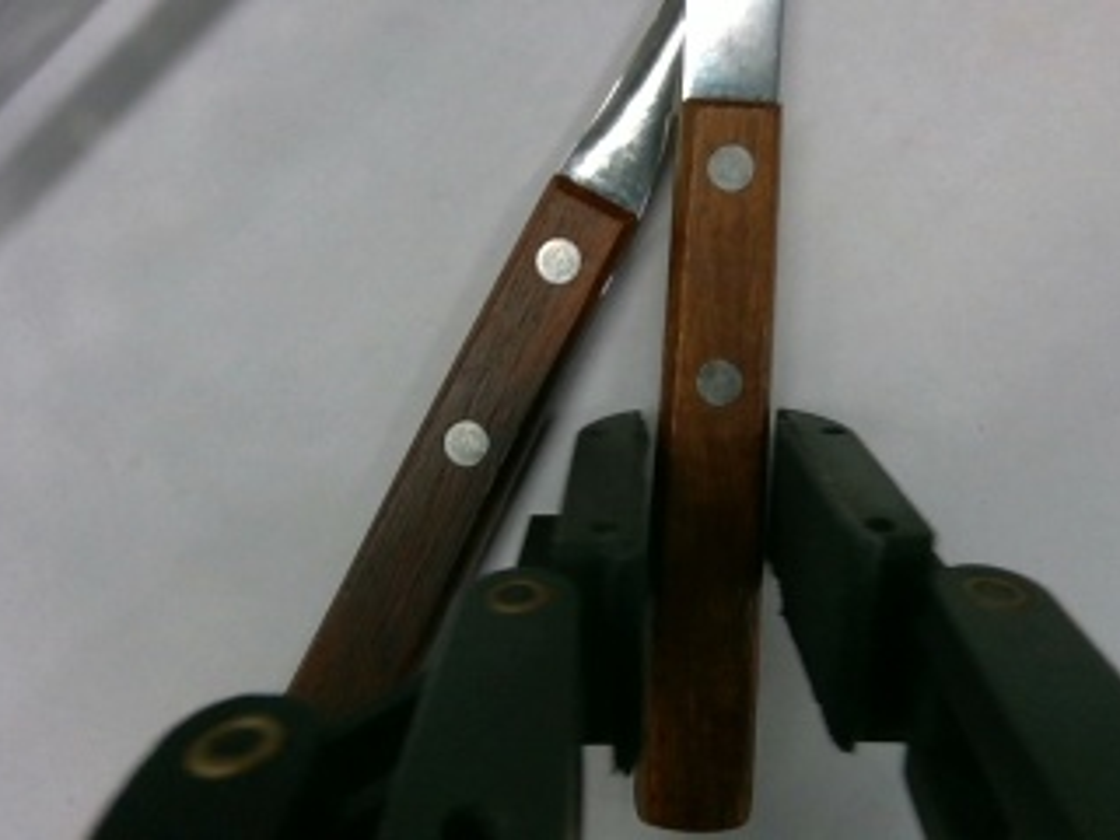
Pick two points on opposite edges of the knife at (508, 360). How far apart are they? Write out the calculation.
Physical size ≈ 1.2 cm
Endpoints: (468, 340), (552, 383)
Apparent size = √((552 − 468)² + (383 − 340)²) = 94 px
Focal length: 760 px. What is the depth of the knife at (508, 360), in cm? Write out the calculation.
Distance = focal length × physical size ÷ apparent size = 760 × 1.2 ÷ 94 = 9.7 cm
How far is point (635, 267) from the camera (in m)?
0.108
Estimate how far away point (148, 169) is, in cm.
10.8
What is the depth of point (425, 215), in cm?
10.8
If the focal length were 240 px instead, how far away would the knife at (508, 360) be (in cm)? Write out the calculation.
Distance = focal length × physical size ÷ apparent size = 240 × 1.2 ÷ 94 = 3.1 cm
